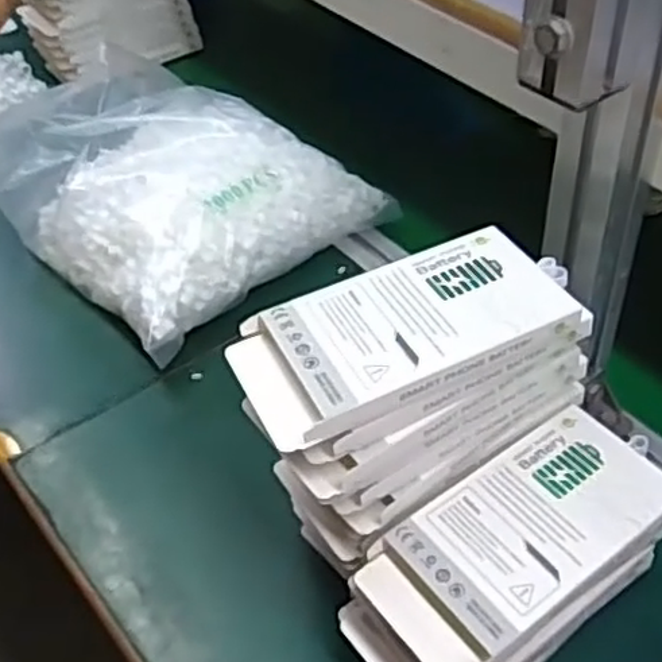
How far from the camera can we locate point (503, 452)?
44.2cm

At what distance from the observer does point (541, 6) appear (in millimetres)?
368

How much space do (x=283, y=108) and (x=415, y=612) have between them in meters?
0.70

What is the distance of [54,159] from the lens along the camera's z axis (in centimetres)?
70.0

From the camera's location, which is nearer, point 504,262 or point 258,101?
point 504,262

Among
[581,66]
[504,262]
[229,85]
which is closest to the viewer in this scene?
[581,66]

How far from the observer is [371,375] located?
372mm

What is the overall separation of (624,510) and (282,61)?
69.9cm

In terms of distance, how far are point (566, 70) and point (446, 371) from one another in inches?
5.75

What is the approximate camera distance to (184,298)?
601mm

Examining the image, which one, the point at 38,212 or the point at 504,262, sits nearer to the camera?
the point at 504,262

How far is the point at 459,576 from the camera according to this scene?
1.280 ft

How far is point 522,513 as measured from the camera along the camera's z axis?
413 millimetres

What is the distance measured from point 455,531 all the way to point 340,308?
12.0 cm

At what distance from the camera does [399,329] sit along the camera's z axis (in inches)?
15.44

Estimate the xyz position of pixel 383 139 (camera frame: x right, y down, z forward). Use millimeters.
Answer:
(60, -217, 964)

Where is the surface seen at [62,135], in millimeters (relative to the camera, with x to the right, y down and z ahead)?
(-215, -157, 704)

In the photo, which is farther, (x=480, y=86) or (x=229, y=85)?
(x=229, y=85)

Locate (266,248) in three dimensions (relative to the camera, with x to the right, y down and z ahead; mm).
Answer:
(-47, -61, 638)

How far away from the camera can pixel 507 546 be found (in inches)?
15.73

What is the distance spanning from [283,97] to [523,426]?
24.66 inches

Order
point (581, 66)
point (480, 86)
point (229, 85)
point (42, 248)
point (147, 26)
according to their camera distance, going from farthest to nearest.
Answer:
point (229, 85) > point (147, 26) > point (42, 248) > point (480, 86) > point (581, 66)

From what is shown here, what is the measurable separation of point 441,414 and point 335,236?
0.32 metres
